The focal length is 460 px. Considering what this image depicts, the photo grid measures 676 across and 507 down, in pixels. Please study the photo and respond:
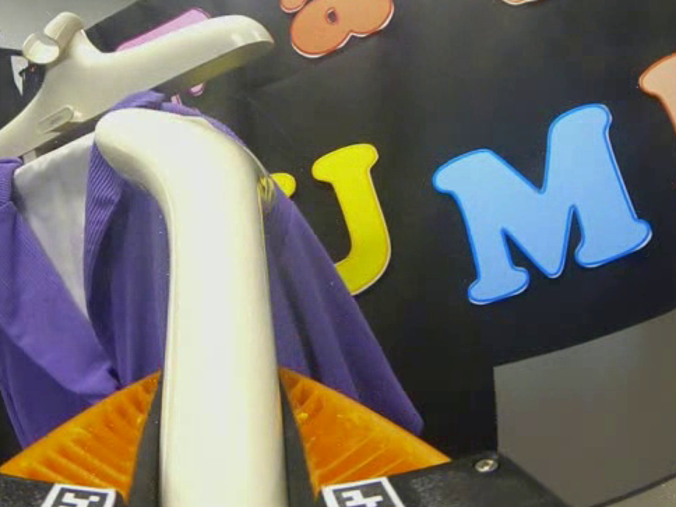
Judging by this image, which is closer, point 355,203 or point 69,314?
point 69,314

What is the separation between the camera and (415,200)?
32.99 inches

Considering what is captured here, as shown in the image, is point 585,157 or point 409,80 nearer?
point 585,157

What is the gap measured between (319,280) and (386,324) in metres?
0.588

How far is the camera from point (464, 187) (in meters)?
0.799

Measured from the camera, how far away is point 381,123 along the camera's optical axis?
842 mm

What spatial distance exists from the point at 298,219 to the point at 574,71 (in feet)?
2.223

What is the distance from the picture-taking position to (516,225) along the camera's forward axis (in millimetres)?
769

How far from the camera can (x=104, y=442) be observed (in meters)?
0.093

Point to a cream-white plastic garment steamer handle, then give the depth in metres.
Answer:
(215, 326), 0.123 metres

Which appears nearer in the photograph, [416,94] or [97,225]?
[97,225]

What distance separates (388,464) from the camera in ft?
0.315

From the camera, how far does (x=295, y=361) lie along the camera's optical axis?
298 mm

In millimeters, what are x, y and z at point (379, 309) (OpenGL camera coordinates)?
(82, -123, -876)

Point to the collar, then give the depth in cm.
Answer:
[49, 310], 31.9 cm

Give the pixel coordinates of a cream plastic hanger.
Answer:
(105, 73)

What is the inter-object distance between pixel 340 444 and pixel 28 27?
249.1cm

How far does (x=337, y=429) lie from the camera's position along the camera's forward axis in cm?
11.2

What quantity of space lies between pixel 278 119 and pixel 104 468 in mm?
903

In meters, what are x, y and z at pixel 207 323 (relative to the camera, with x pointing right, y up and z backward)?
(-0.035, -0.023, -0.123)
